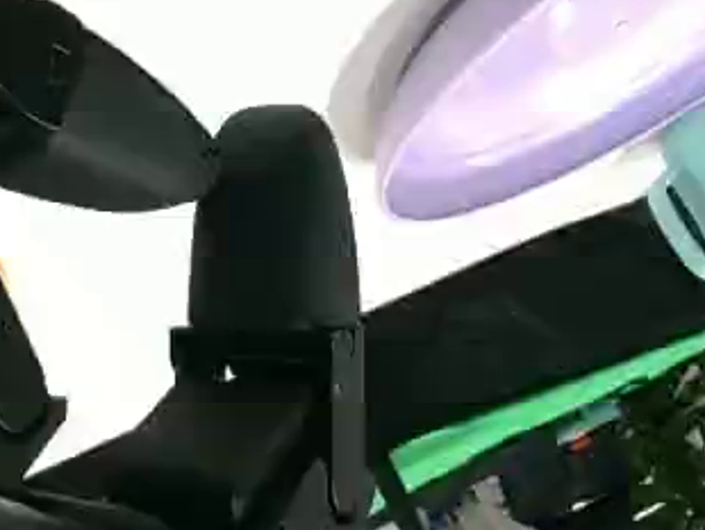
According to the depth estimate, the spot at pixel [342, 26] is 24.5 cm from the camera.
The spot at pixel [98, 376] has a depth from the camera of 42.8 cm.
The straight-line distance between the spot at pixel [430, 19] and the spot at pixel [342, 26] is 3.3 cm.
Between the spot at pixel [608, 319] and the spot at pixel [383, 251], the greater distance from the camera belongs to the spot at pixel [608, 319].
